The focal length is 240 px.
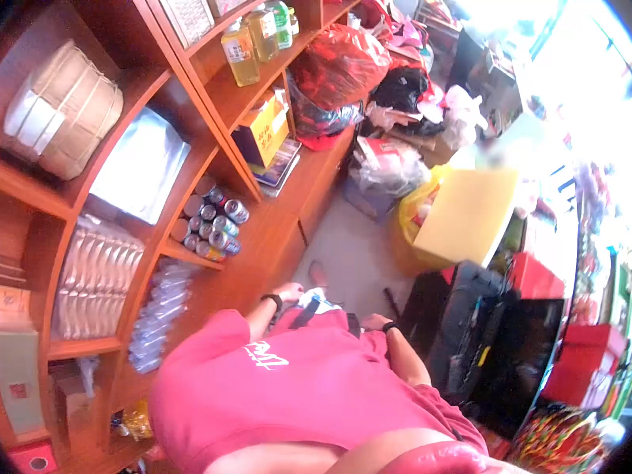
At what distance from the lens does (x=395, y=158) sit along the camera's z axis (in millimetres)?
1147

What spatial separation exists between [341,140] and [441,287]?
749 mm

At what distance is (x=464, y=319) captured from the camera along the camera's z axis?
0.67m

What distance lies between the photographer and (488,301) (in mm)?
673

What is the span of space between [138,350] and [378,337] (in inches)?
36.67

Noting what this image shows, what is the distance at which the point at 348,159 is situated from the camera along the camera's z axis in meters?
1.35

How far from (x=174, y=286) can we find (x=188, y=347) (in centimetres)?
61.0

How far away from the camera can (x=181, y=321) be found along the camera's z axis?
2.699ft

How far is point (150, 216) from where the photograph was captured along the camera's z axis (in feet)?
1.57

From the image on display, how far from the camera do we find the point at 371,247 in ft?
7.02

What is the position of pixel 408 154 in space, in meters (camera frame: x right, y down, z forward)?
(0.530, -0.475, 1.263)

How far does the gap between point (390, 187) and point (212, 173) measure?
85.6cm

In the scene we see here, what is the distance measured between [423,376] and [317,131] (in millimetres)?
928

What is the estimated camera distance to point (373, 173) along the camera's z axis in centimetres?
117.4

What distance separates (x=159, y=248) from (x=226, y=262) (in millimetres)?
417

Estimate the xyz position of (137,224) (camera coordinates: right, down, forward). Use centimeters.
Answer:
(-42.6, -3.2, 46.5)

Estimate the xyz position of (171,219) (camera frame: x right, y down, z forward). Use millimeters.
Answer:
(-349, -43, 512)

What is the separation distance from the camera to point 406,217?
122.1 cm
